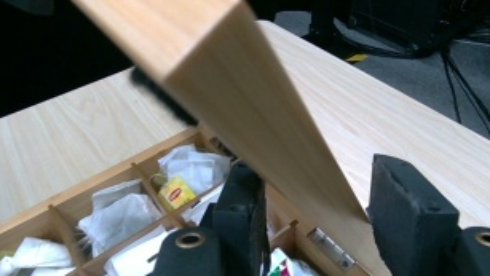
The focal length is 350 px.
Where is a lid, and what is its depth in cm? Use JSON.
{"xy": [174, 19], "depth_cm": 4.1}
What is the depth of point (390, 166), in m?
0.09
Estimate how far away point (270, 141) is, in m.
0.06
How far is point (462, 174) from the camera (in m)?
0.39
